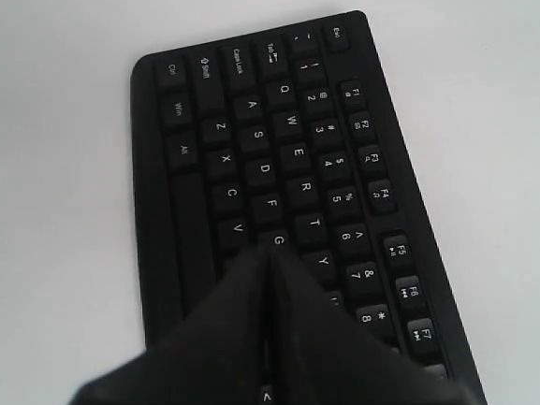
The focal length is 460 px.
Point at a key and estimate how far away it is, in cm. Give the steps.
Position in the image: (182, 147)
Edge pixels: (166, 154), (197, 149)
Size in the image = √((197 − 166)² + (154 − 149)²) = 31 px
True size ≈ 1.7 cm
Depth = focal length × true size ÷ size in the image = 460 × 1.7 ÷ 31 = 25.2 cm
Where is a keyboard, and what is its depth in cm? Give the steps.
Position in the image: (267, 135)
Edge pixels: (139, 269), (424, 208)
Size in the image = √((424 − 139)² + (269 − 208)²) = 291 px
True size ≈ 14.4 cm
Depth = focal length × true size ÷ size in the image = 460 × 14.4 ÷ 291 = 22.8 cm
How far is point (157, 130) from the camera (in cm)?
25.1
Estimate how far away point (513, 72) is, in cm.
26.9
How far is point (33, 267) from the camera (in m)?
0.244
